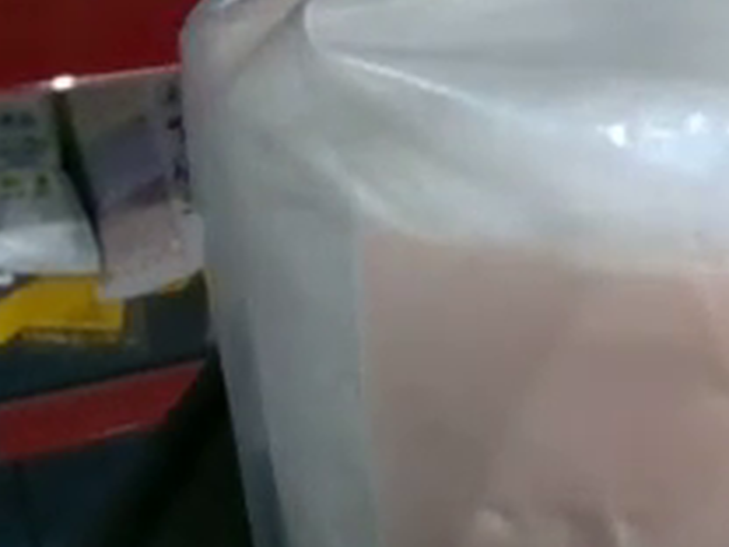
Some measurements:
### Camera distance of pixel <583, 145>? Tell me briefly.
6.5 centimeters.

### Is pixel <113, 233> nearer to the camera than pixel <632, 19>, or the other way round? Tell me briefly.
It looks like pixel <632, 19> is nearer.

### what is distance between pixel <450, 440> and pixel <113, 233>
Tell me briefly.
66.4 centimeters or so.

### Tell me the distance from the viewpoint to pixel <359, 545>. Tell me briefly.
7.9 centimeters.

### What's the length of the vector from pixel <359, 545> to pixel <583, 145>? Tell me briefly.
That's roughly 3.2 centimeters.

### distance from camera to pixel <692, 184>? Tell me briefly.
The depth is 6.4 centimeters.

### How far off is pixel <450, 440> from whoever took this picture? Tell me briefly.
Somewhere near 7.3 centimeters.

